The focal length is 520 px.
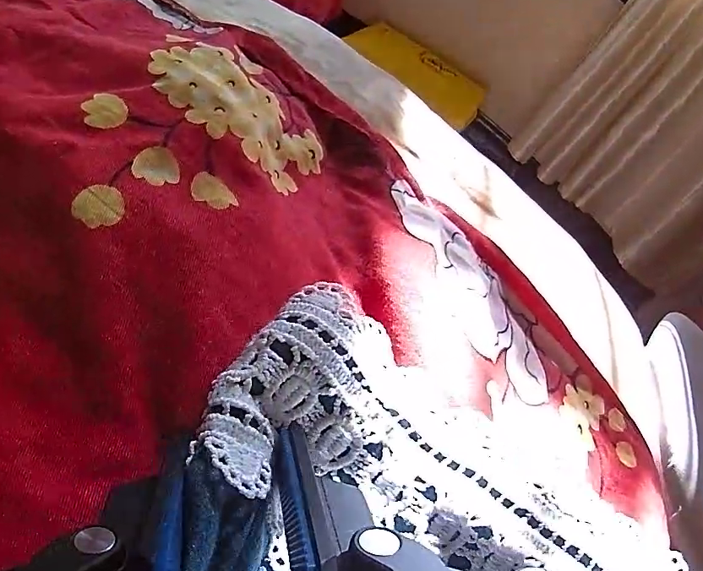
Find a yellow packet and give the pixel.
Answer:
(420, 63)

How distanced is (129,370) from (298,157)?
0.413 ft

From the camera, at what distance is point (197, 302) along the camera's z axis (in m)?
0.144

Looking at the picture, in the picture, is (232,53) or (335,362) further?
(232,53)

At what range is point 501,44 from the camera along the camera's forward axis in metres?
1.281

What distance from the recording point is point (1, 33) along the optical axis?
0.530 feet

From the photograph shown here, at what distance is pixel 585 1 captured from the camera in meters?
1.109

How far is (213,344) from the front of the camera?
0.141 m

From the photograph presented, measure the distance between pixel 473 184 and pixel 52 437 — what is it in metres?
0.268

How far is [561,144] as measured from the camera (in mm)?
1266

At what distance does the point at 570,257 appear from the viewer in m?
0.327

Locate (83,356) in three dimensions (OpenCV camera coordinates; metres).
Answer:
(-0.069, 0.018, 0.121)

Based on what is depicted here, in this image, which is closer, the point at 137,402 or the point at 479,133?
the point at 137,402

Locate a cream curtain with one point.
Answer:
(681, 59)

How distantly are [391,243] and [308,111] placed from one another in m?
0.082

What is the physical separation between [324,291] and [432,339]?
0.065m

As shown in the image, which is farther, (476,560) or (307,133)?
(307,133)

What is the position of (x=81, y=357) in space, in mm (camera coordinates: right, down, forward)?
(-69, 18, 121)

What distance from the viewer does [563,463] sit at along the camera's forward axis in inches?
7.87
